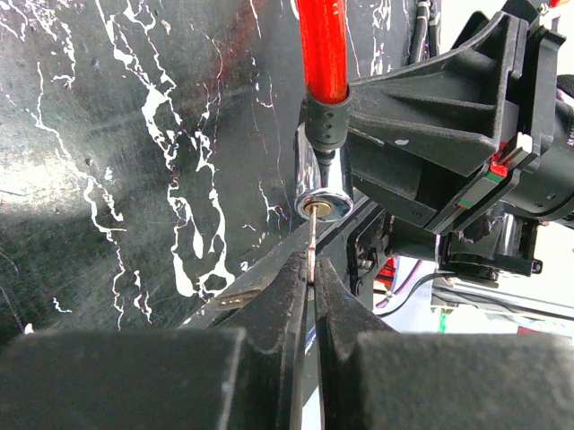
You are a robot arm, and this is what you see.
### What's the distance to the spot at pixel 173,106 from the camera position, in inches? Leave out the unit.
7.1

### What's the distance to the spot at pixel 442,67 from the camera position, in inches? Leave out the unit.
7.2

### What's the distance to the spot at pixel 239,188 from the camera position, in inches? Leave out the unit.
8.8

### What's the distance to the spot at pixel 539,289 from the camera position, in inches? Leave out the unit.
24.4

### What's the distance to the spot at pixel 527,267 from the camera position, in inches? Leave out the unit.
13.1

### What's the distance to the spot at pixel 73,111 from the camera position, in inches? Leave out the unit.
5.7

